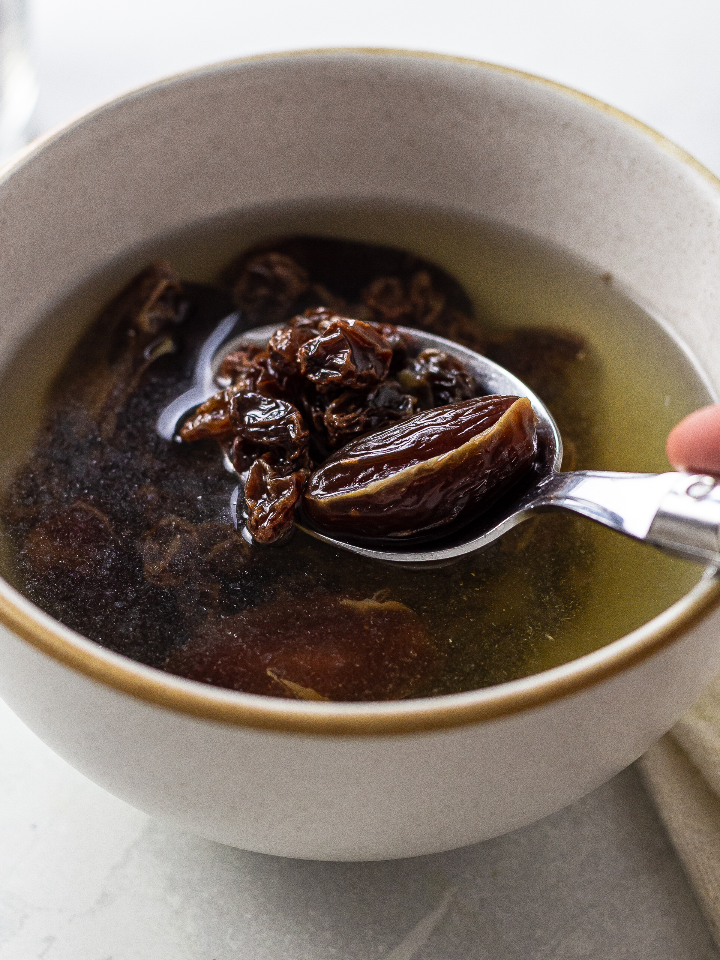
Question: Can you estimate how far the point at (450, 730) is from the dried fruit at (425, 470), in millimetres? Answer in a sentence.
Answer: The point at (450, 730) lies at a distance from the dried fruit at (425, 470) of about 57 mm.

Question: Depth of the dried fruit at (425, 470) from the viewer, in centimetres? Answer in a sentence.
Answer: The dried fruit at (425, 470) sits 22.2 cm from the camera.

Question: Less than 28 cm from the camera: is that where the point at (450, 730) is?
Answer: yes

